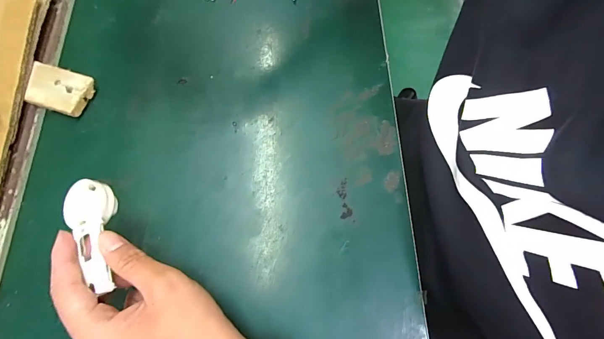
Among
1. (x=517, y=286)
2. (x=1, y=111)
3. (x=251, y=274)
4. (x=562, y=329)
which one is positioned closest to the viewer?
(x=562, y=329)

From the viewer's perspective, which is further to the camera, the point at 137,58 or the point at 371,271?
the point at 137,58

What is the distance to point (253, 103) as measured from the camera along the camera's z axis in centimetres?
36.9

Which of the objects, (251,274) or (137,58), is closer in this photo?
(251,274)

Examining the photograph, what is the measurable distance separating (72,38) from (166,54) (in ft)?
0.419

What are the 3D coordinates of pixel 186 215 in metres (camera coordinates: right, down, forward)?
(-0.116, 0.047, 0.321)

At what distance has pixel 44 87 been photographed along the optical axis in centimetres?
35.8

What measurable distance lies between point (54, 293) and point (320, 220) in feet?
0.711

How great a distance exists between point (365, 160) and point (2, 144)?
15.08 inches

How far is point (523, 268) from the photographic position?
212 millimetres

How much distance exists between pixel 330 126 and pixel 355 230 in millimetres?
120

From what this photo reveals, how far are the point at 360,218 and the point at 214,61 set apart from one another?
0.829 ft

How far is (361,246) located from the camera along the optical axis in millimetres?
317

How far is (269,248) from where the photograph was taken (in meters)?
0.314

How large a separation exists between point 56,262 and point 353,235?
24.5 centimetres

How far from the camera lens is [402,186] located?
33.7cm

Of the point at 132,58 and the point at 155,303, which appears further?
the point at 132,58

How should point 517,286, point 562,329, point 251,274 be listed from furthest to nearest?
point 251,274 > point 517,286 > point 562,329

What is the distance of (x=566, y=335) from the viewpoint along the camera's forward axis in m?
0.183

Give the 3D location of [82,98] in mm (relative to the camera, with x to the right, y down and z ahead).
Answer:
(-244, -79, 356)

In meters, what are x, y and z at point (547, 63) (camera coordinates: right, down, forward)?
(0.140, -0.060, 0.183)

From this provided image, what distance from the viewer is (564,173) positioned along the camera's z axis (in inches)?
6.54

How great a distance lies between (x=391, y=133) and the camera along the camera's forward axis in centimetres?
35.6
